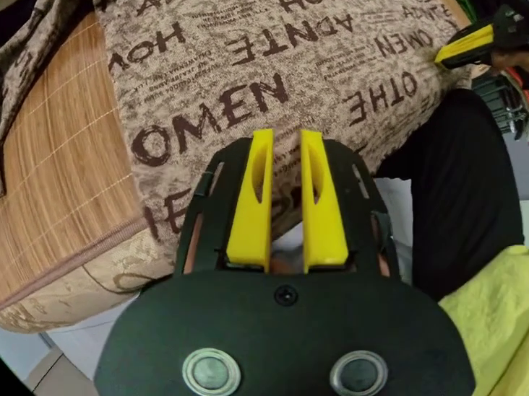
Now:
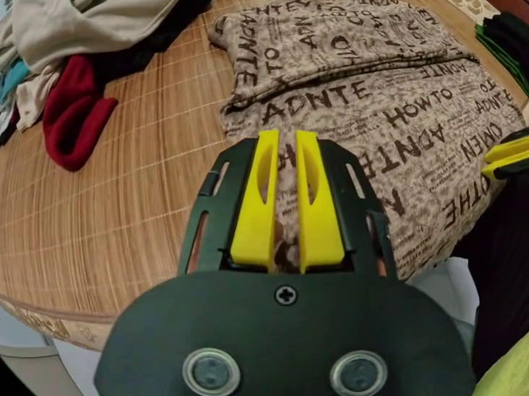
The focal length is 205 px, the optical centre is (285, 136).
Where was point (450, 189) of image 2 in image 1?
[354, 80]
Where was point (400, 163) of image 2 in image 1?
[288, 46]
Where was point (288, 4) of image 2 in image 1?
out of view
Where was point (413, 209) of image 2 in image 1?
[300, 97]
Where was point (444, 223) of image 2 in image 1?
[349, 118]
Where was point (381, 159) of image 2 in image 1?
[264, 41]
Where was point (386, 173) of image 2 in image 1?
[269, 56]
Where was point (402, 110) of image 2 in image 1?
out of view
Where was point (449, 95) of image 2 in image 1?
out of view
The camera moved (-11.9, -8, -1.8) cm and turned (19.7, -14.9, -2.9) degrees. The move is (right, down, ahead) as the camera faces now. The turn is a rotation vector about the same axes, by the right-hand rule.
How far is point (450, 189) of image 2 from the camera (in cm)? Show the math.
In image 1: (354, 80)
Lens distortion: too large to triangulate
Depth ~ 31.1 cm
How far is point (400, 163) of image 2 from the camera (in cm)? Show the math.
In image 1: (288, 46)
Lens distortion: too large to triangulate
Depth ~ 34.4 cm
